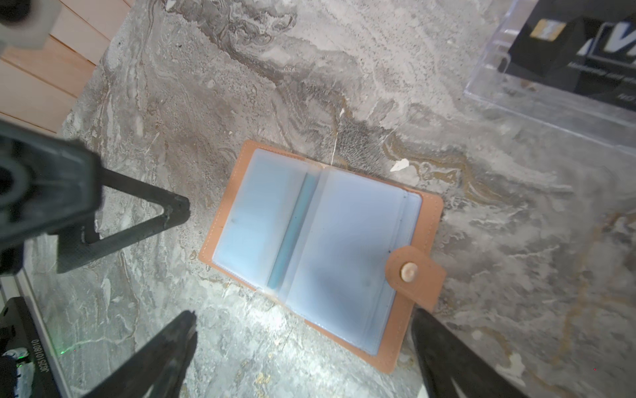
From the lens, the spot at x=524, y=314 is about 0.12 m away.
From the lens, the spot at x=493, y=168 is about 0.14 m away.
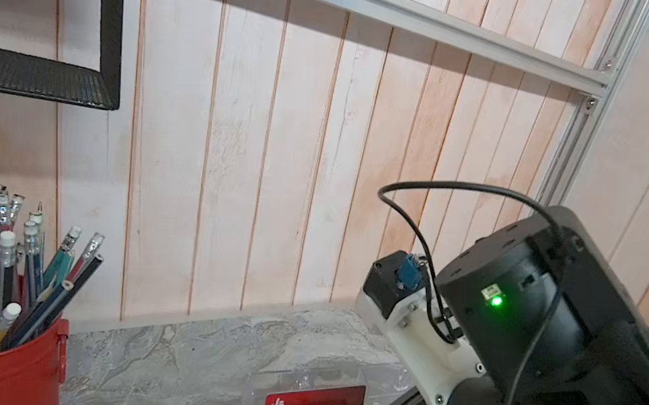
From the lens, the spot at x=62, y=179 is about 0.47 m away.
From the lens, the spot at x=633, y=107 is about 0.71 m away.
